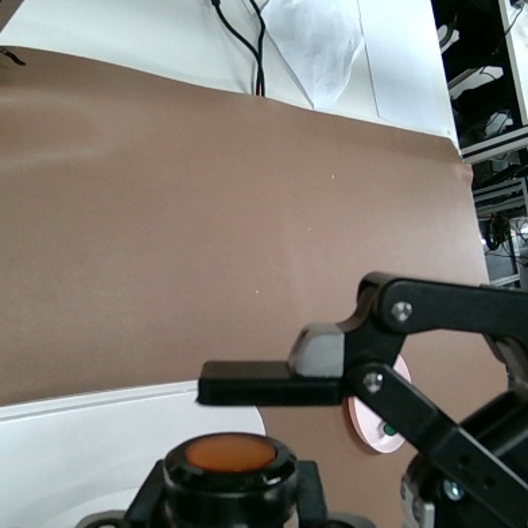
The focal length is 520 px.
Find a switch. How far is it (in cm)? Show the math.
Position in the image: (231, 469)
Edge pixels: (166, 487), (297, 487)
Span in pixels = 297 - 166 = 131 px
Actual span ≈ 3.3 cm
Depth = focal length × actual span / span in pixels = 520 × 3.3 / 131 = 13.1 cm
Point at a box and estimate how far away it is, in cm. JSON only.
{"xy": [34, 453], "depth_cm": 33.8}
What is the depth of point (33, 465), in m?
0.34
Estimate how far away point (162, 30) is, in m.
0.67
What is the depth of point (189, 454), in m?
0.14
